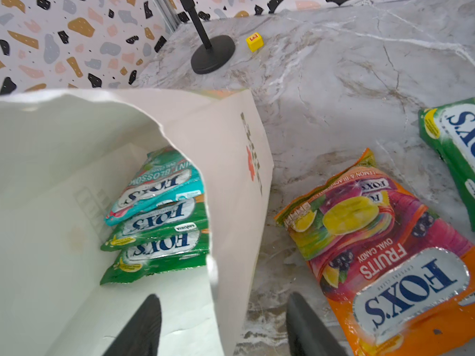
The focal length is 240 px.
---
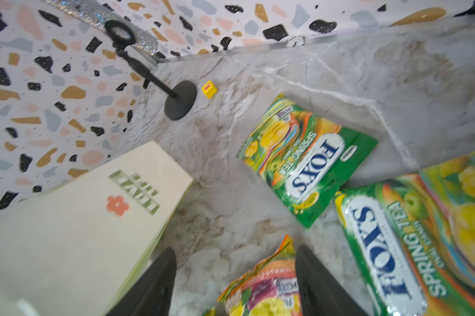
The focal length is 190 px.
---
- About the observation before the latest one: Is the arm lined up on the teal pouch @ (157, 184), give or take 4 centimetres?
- no
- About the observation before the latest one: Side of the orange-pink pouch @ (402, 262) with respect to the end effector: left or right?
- right
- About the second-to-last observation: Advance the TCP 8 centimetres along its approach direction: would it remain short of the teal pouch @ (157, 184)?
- yes
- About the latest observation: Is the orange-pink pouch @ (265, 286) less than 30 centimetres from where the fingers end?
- yes
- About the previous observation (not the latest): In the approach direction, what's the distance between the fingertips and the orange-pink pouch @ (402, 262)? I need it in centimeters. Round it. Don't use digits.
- nine centimetres
